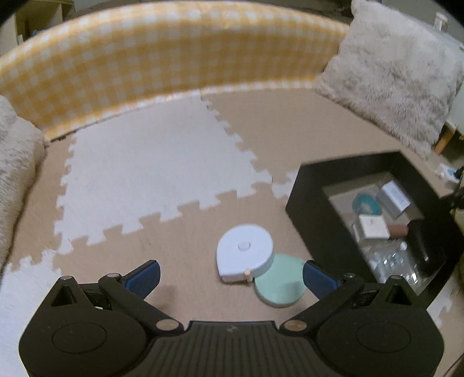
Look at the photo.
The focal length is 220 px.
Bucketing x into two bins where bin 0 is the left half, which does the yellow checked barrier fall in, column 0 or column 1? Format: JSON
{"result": "column 0"}
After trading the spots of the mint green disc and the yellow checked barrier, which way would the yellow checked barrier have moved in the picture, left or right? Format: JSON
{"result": "right"}
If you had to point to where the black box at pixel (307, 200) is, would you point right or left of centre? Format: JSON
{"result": "right"}
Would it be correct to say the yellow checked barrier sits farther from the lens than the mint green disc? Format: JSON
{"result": "yes"}
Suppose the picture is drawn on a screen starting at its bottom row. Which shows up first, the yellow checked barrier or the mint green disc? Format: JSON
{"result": "the mint green disc"}
